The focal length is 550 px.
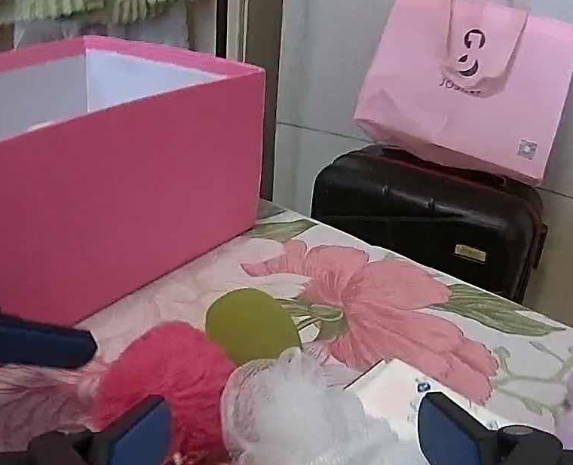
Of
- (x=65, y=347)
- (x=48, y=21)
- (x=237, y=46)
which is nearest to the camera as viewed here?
(x=65, y=347)

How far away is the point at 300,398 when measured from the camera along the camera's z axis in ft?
0.575

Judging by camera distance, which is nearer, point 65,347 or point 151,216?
point 65,347

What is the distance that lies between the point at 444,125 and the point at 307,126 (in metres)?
0.355

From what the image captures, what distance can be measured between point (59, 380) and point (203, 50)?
3.888 ft

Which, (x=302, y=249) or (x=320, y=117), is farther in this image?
(x=320, y=117)

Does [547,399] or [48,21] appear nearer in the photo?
[547,399]

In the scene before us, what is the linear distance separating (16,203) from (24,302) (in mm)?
51

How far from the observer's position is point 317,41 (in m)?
1.030

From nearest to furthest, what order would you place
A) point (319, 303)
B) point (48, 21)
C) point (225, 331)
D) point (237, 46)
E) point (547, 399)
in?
point (225, 331) < point (547, 399) < point (319, 303) < point (48, 21) < point (237, 46)

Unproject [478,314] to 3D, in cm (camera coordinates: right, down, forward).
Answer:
(11.0, 4.6, 30.8)

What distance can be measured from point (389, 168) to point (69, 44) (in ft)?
1.848

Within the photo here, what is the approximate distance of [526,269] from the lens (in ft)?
2.653

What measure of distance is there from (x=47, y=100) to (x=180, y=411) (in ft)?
1.104

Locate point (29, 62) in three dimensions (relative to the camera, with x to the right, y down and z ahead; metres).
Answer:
(-0.205, -0.139, 0.403)

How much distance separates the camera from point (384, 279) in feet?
1.108

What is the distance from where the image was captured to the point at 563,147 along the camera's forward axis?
34.36 inches

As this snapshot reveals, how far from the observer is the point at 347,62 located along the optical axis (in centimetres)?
101.8

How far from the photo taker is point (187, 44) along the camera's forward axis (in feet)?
4.228

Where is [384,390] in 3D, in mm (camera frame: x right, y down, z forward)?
(40, 65, 223)

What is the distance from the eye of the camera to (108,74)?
43.3 cm

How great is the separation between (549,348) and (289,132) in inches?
35.76

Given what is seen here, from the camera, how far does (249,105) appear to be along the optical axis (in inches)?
13.29
